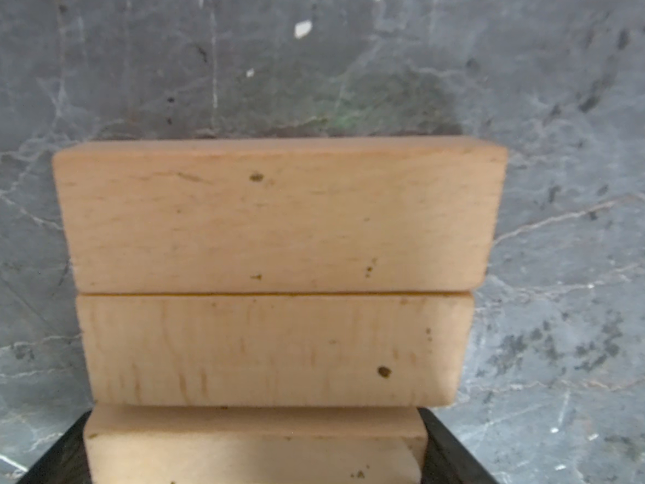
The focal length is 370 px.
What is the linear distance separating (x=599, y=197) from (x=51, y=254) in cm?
11.8

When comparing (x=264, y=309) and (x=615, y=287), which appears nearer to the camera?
(x=264, y=309)

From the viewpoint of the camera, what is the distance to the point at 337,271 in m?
0.068

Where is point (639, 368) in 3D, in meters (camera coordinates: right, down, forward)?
(0.075, 0.028, 0.107)

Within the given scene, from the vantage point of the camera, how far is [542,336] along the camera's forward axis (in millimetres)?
99

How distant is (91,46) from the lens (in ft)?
0.199

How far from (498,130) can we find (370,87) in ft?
0.088

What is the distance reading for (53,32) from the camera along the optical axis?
0.059 metres

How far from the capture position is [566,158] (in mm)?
84

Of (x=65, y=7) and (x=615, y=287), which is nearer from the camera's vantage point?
(x=65, y=7)

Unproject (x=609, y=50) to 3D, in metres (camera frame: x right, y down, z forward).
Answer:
(0.051, -0.033, 0.077)

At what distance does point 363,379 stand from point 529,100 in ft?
0.196

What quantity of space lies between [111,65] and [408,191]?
0.190 feet

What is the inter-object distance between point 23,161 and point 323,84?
0.062m

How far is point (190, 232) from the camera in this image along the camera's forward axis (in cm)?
6.1

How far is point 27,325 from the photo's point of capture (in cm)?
7.8

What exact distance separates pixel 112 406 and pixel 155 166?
0.168 ft

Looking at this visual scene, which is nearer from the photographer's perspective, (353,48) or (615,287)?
(353,48)

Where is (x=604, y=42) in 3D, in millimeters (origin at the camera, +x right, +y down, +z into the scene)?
(50, -34, 76)

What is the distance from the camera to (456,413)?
0.343 feet

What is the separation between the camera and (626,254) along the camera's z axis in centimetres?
9.4
